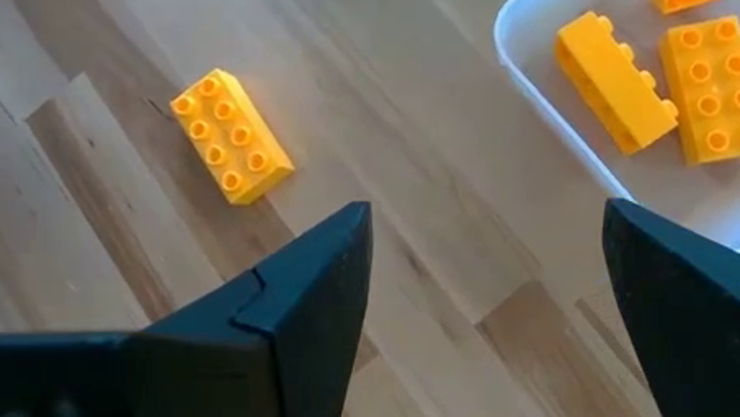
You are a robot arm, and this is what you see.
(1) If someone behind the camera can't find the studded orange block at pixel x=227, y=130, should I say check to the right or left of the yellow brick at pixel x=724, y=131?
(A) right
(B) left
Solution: B
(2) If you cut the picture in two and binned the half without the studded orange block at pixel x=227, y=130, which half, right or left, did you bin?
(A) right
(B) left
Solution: A
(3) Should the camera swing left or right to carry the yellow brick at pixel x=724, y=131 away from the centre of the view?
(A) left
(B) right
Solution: A
